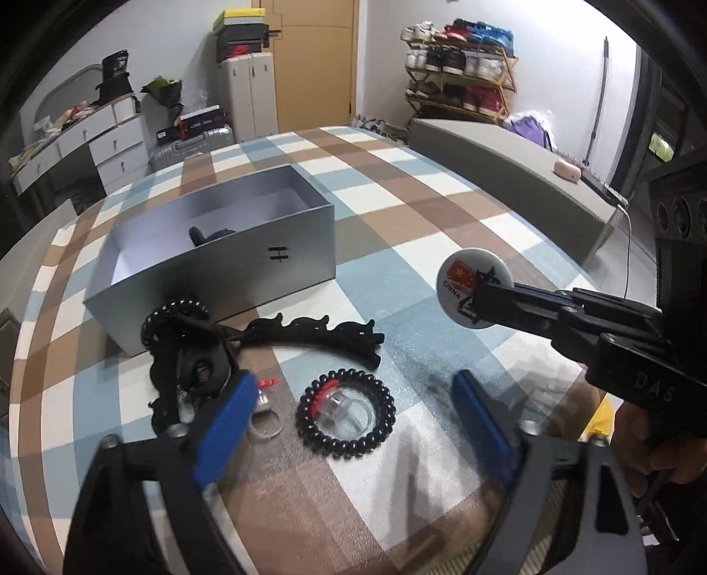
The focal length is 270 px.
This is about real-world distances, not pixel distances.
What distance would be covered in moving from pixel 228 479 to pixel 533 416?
186 millimetres

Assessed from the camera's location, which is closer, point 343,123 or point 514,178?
point 514,178

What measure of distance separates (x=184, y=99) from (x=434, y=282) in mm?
2024

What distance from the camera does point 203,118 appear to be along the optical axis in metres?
0.968

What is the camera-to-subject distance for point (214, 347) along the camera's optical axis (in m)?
0.132

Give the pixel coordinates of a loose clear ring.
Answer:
(265, 427)

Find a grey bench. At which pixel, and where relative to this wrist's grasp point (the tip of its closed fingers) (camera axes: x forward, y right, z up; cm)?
(508,168), offset (21.1, 24.6, 24.6)

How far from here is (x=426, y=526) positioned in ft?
0.324

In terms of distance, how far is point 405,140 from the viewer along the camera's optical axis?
1614mm

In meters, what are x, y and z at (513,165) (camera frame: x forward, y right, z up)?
(0.331, 0.250, 0.214)

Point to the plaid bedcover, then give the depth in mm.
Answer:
(442,212), 287 mm

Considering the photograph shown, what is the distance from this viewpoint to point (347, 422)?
139mm

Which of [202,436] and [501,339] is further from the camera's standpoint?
[501,339]

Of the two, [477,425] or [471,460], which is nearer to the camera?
[477,425]

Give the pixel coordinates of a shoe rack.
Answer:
(460, 75)

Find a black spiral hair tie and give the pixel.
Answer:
[345, 414]

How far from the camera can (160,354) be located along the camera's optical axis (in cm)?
12.0

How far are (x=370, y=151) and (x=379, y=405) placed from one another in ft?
1.382

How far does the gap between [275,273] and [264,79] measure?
164.0cm

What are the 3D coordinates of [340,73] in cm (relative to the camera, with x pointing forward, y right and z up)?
(171.0, -11.4, 195.0)

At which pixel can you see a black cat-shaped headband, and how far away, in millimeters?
(309, 332), 167 millimeters

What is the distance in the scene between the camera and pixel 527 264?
0.773 ft

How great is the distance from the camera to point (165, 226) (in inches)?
7.54
